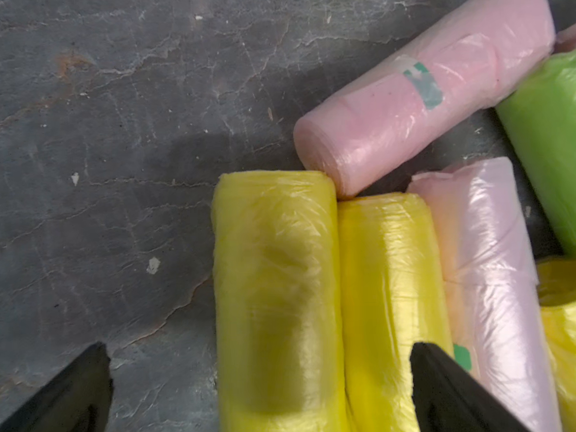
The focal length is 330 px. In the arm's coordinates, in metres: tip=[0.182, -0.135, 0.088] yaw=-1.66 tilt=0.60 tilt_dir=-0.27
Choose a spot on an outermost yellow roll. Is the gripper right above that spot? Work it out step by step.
Outermost yellow roll: pixel (275, 302)
Where the gripper would land: (245, 327)
Offset right in the image ~ 0.011 m
Offset up in the image ~ 0.009 m
Image right, in the arm's axes = (cos(yaw), sin(yaw)) = (cos(-1.66), sin(-1.66)) = (-0.089, -0.996)
Image up, in the arm's axes = (-sin(yaw), cos(yaw)) = (0.996, -0.089)
Move = offset right * image right + offset up * image up = 0.011 * (-0.089, -0.996) + 0.009 * (0.996, -0.089) = (0.008, -0.012) m
Goal = tip + move = (0.182, -0.135) + (0.008, -0.012) = (0.190, -0.147) m
Distance to move = sqrt(0.008**2 + (-0.012)**2) = 0.014 m
Lined up (within 0.02 m)? 0.014 < 0.02, so yes
